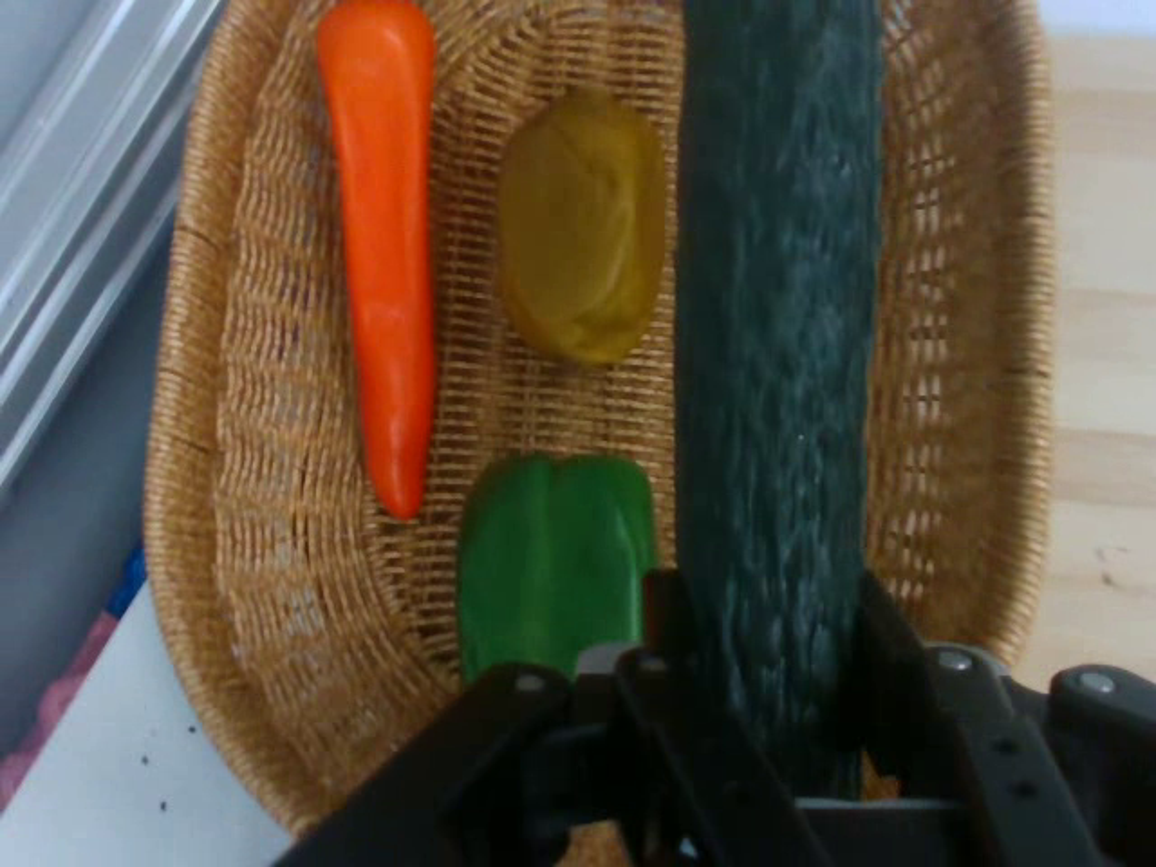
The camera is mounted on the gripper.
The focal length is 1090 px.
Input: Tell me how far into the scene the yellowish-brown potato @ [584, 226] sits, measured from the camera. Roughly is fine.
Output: roughly 35 cm
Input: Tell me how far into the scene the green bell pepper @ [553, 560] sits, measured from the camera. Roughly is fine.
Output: roughly 33 cm
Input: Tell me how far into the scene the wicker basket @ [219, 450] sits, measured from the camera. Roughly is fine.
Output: roughly 37 cm
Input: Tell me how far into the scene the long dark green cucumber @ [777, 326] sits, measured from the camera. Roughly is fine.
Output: roughly 15 cm
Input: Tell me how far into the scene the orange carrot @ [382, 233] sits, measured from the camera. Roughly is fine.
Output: roughly 37 cm
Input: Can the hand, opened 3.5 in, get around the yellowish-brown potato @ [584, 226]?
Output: yep
